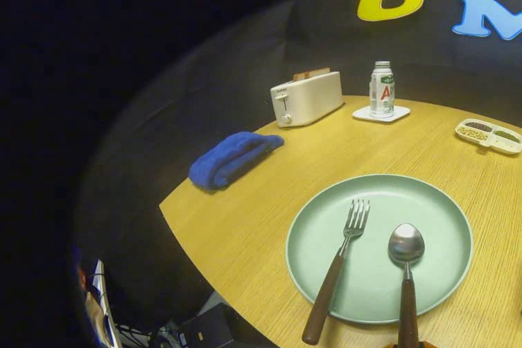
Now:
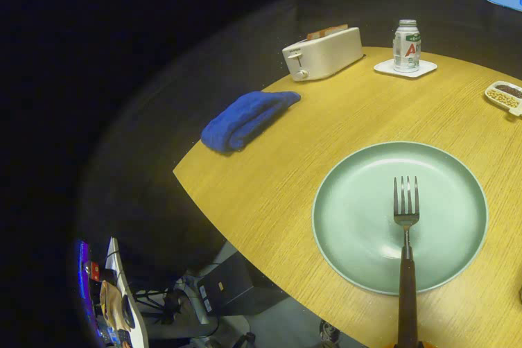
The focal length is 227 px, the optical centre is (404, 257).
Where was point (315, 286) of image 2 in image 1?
[289, 322]
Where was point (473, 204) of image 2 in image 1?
[455, 228]
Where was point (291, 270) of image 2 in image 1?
[264, 304]
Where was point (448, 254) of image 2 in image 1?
[436, 278]
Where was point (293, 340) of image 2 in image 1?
out of view
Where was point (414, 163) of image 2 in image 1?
[392, 195]
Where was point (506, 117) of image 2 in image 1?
[477, 151]
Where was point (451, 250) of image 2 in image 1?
[439, 274]
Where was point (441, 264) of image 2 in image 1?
[431, 288]
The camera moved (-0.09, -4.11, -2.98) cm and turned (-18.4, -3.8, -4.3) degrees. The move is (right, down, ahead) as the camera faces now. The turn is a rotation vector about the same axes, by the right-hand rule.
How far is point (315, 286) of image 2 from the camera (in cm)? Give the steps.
Match in image 1: (289, 322)
Lens distortion: too large to triangulate
Estimated depth: about 25.8 cm
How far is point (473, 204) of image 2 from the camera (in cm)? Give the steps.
Match in image 1: (455, 228)
Lens distortion: too large to triangulate
Estimated depth: about 26.2 cm
